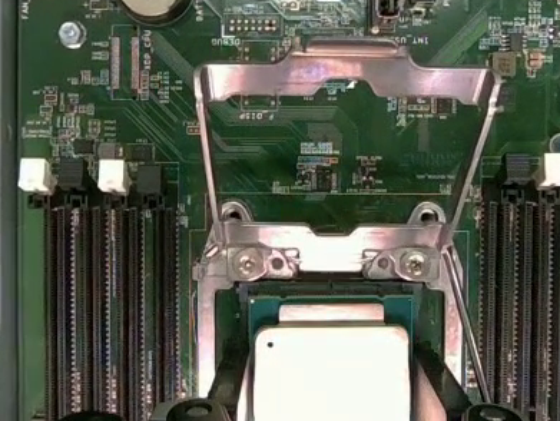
Query: what is distance of the spot at (547, 370) to the camera
Measure in cm.
Result: 16.3 cm
Query: Depth order question: does the spot at (441, 385) come after the spot at (384, 50) going away from the camera? Yes or no?
Result: no
Query: Give me the range from the camera to the spot at (497, 138). Measure in cm.
Result: 16.1 cm
Query: Compute the depth of the spot at (311, 136) in camera coordinates. Measure in cm.
Result: 16.3 cm
Query: please estimate depth for the spot at (69, 69)
Measure in cm.
Result: 16.4 cm
Query: At what distance from the camera does the spot at (310, 348) appear (cm)?
Result: 15.5 cm
